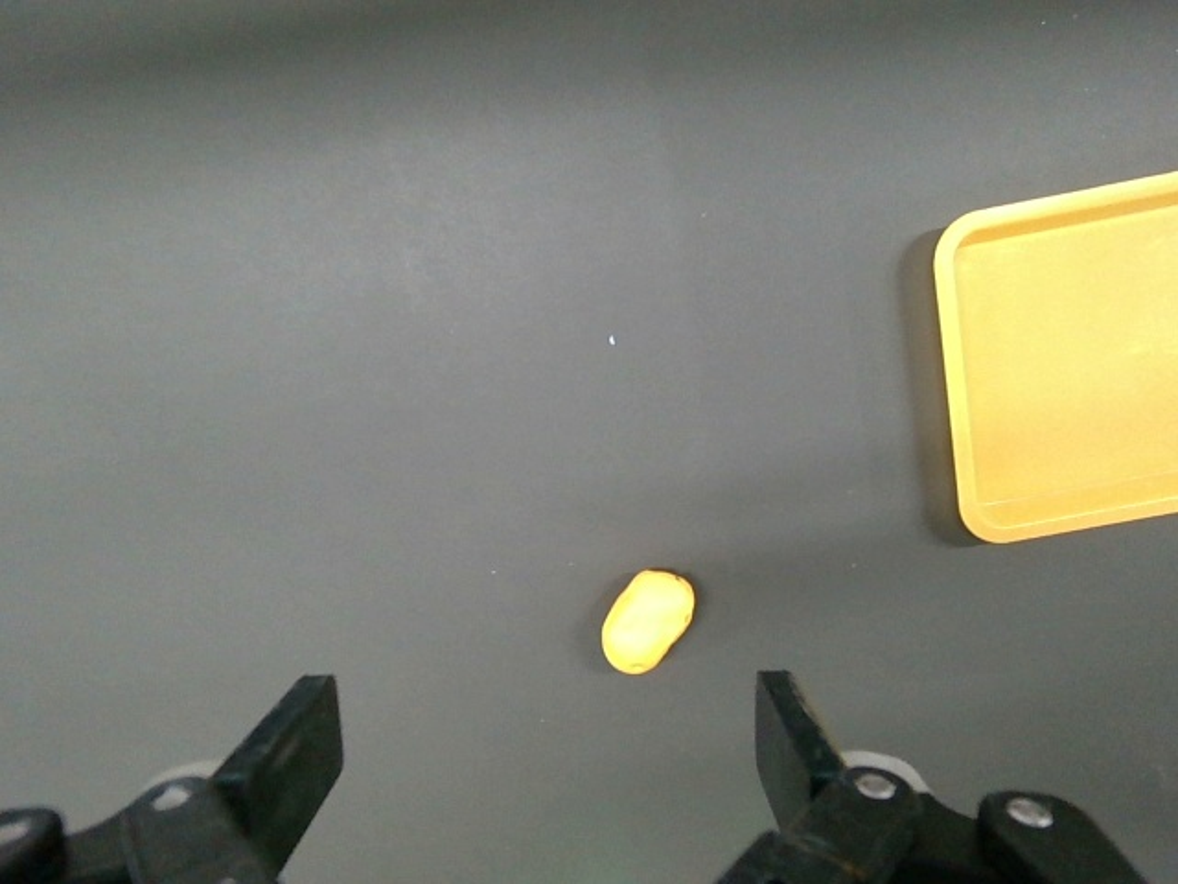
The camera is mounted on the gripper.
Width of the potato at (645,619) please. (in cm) 6.1 cm.
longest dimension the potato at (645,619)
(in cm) 9.2 cm.
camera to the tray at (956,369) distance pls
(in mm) 550 mm.
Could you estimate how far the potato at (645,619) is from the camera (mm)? 578 mm.
